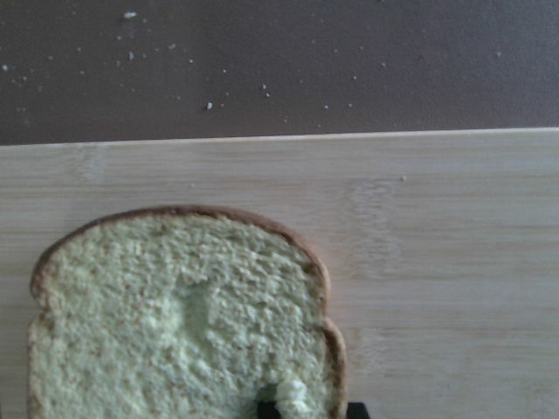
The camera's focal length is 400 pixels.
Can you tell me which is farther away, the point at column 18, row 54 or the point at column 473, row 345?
The point at column 18, row 54
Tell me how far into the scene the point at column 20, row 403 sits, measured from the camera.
15.9 cm
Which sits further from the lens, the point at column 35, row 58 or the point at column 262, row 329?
The point at column 35, row 58
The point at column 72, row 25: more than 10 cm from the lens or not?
Yes
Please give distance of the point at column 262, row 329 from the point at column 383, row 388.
5.4 cm
